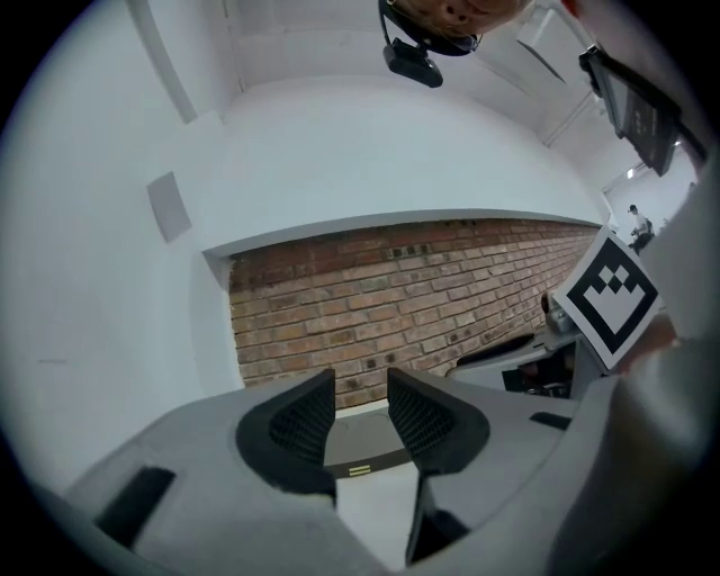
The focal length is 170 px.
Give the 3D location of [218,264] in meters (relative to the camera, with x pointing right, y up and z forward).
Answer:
(-0.569, 0.091, 0.569)

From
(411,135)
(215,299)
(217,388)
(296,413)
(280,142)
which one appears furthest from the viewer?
(411,135)

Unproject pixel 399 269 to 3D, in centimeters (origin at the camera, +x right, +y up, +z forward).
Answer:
(17.1, 7.6, 69.9)

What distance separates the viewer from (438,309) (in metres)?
0.674

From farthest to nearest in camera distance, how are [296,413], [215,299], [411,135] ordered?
[411,135] → [215,299] → [296,413]

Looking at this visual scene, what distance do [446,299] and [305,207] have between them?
0.673 metres

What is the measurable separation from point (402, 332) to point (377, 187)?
577mm

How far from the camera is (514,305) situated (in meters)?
0.721

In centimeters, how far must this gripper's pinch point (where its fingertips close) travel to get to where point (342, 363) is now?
53.7

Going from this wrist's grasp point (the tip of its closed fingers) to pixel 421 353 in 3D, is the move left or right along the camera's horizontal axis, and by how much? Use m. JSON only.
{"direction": "right", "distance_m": 0.238}

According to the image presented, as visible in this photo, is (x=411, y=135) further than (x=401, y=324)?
Yes

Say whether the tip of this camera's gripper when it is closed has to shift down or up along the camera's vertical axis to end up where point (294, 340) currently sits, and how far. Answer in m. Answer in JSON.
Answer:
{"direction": "down", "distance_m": 0.144}

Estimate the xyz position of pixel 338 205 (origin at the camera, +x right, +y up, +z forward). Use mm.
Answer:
(-76, 293, 566)

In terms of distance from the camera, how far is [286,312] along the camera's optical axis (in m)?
0.615

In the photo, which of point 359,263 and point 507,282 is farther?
point 507,282

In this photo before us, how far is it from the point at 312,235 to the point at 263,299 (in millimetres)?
317

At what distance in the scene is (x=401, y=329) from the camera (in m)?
0.642

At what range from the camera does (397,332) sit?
638 mm

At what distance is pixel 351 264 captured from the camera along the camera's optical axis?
683 mm

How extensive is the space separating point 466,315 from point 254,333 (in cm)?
88.9

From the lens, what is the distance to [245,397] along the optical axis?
57 millimetres

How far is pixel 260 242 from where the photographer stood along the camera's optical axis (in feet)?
1.864

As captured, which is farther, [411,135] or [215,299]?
[411,135]

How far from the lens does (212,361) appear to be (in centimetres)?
42.5

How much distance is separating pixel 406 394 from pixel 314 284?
611mm

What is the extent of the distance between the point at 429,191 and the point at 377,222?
0.879 ft

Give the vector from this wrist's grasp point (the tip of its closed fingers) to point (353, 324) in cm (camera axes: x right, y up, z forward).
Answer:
(-2.9, -8.7, 52.0)
